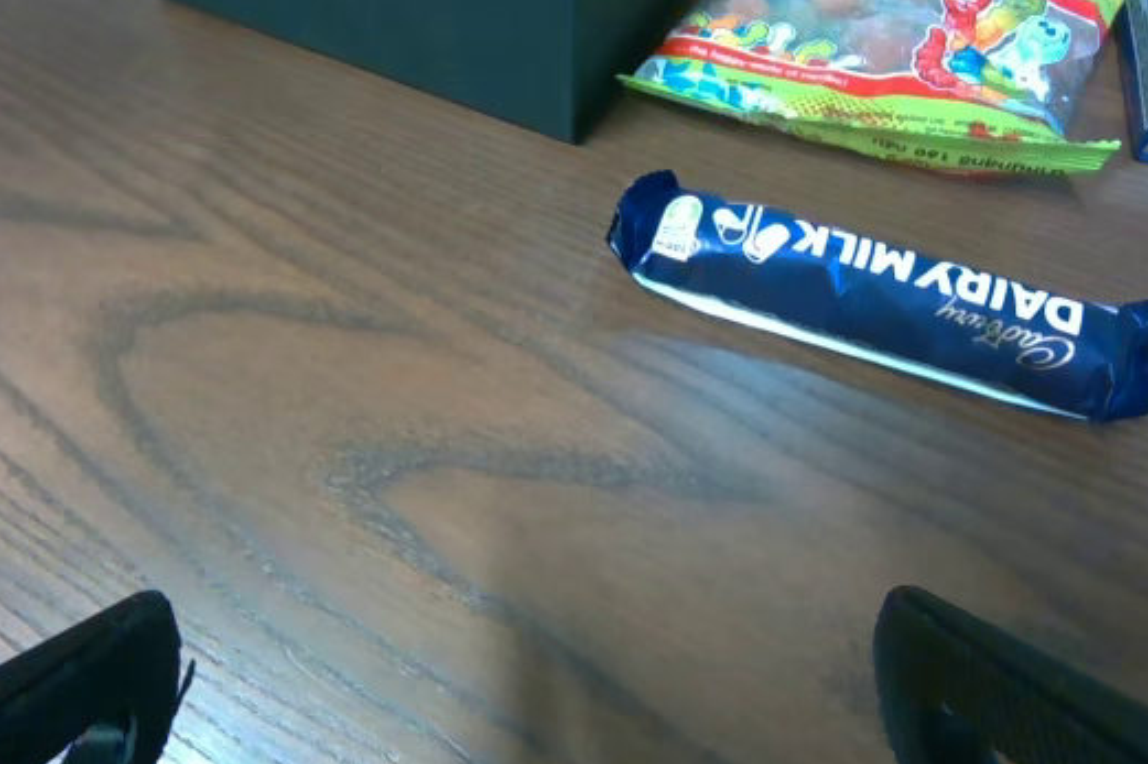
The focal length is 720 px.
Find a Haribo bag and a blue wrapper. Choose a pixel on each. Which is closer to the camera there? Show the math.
Haribo bag: at (930, 80), depth: about 22.2 cm
Blue wrapper: at (814, 282), depth: about 19.0 cm
Comparison: 19.0 < 22.2
Closer to the camera: blue wrapper
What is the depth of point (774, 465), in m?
0.191
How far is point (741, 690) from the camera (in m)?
0.166
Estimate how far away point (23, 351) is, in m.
0.221
